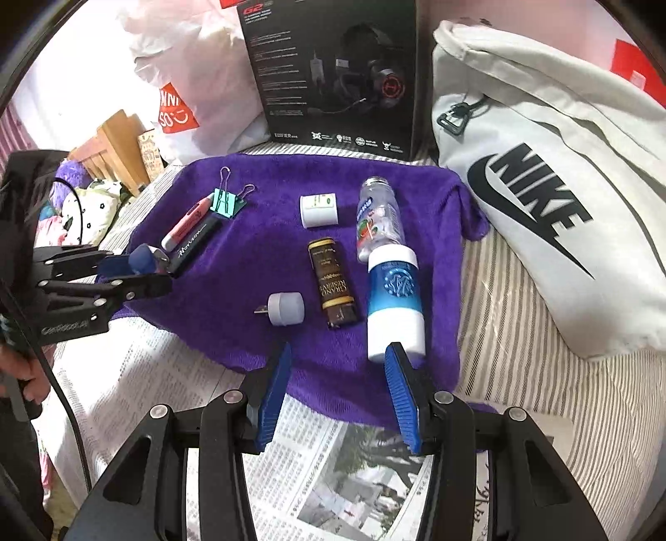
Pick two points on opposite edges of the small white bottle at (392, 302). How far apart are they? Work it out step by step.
True span ≈ 3.3 cm
Edges: (368, 303), (421, 302)
Apparent span = √((421 - 368)² + (303 - 302)²) = 53 px
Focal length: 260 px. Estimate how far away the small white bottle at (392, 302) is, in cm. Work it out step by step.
Distance from the camera = focal length × true span / apparent span = 260 × 3.3 / 53 = 16.2 cm
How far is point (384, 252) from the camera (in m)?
0.171
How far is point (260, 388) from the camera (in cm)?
8.1
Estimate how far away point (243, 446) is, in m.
0.062
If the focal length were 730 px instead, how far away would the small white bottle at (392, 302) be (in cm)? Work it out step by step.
Distance from the camera = focal length × true span / apparent span = 730 × 3.3 / 53 = 45.5 cm
